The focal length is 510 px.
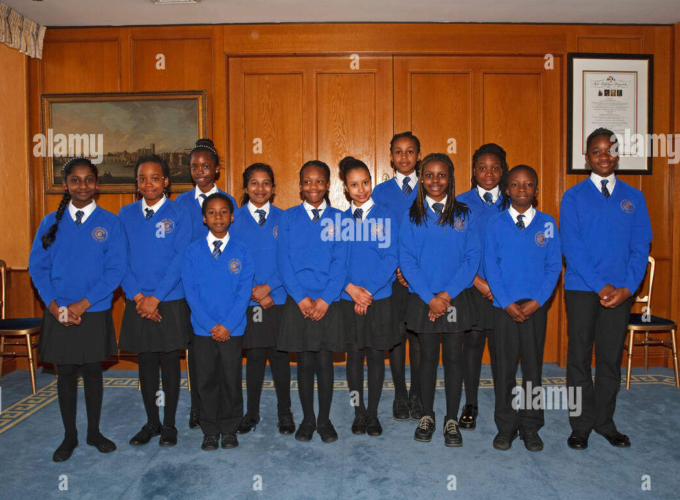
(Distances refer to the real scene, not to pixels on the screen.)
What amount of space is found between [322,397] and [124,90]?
3.60 meters

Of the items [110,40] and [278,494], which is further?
[110,40]

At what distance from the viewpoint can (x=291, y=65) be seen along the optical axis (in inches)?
193

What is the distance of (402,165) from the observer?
135 inches

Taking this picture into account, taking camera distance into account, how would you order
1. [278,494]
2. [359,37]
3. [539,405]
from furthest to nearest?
[359,37] → [539,405] → [278,494]

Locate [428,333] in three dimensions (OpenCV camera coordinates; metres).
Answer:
(0.52, 0.49, 2.98)

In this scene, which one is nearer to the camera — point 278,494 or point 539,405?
point 278,494

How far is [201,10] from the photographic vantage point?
458 centimetres

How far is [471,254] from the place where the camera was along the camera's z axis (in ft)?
9.62

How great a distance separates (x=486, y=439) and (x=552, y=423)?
562mm

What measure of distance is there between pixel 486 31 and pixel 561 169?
148 cm

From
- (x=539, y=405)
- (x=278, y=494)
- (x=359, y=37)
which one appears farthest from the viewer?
(x=359, y=37)

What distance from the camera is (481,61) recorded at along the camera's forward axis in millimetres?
4860

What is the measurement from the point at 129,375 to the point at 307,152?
8.67ft

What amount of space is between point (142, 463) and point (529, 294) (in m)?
2.35

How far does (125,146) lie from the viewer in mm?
4919

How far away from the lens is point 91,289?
114 inches

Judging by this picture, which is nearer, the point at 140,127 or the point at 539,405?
the point at 539,405

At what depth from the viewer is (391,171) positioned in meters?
4.93

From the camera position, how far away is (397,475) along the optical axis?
2.66 metres

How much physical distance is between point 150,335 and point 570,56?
4.41 metres

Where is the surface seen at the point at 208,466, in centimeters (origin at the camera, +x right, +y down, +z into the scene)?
(-71, 118, 278)

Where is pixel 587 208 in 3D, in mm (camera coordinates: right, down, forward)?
(1434, -237, 2924)
